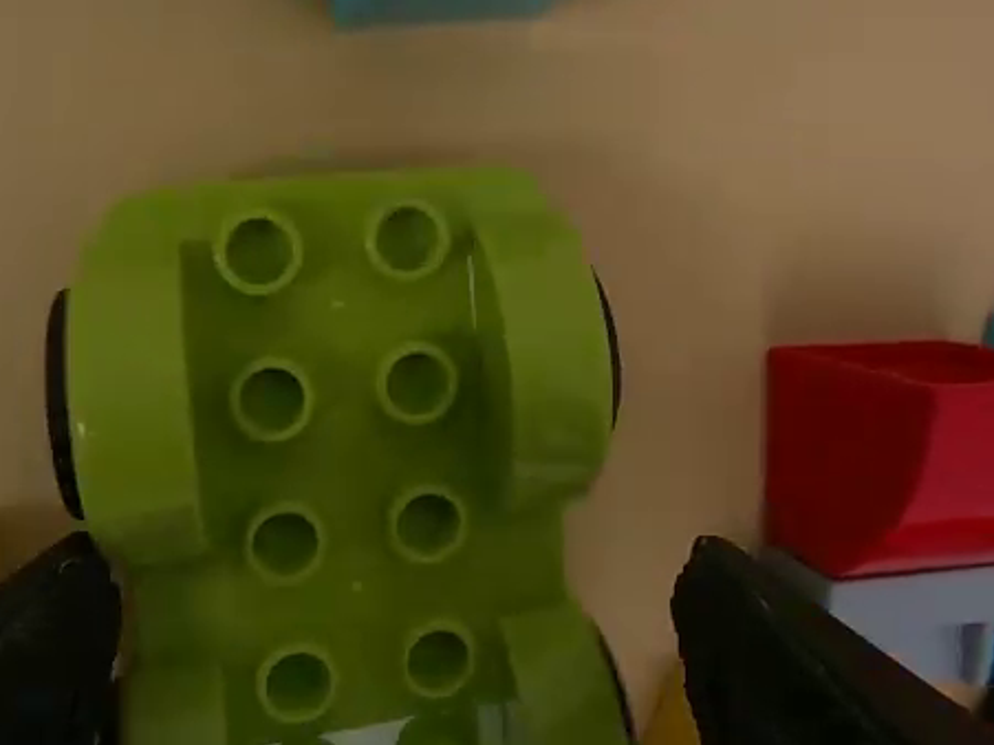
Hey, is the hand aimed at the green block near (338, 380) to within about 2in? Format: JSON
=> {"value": true}
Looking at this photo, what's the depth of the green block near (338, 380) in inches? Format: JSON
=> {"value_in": 3.5}
